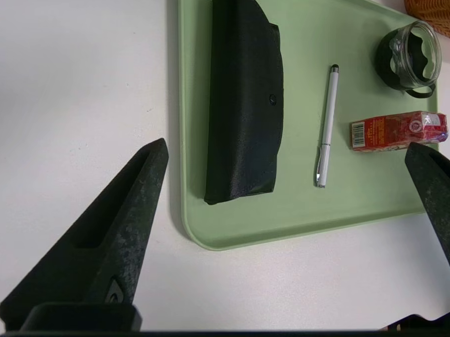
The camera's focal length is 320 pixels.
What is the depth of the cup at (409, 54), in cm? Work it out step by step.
Actual span ≈ 8.0 cm
Edge pixels: (400, 90), (418, 21)
Span in the image = √((418 − 400)² + (90 − 21)²) = 71 px
Distance from the camera = focal length × actual span / span in the image = 320 × 8.0 / 71 = 36.1 cm
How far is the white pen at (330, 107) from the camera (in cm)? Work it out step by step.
Actual span ≈ 13.8 cm
Edge pixels: (320, 187), (336, 65)
Span in the image = √((336 − 320)² + (187 − 65)²) = 123 px
Distance from the camera = focal length × actual span / span in the image = 320 × 13.8 / 123 = 35.9 cm
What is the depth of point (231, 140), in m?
0.252
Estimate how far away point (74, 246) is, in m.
0.072
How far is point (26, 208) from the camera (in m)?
0.211
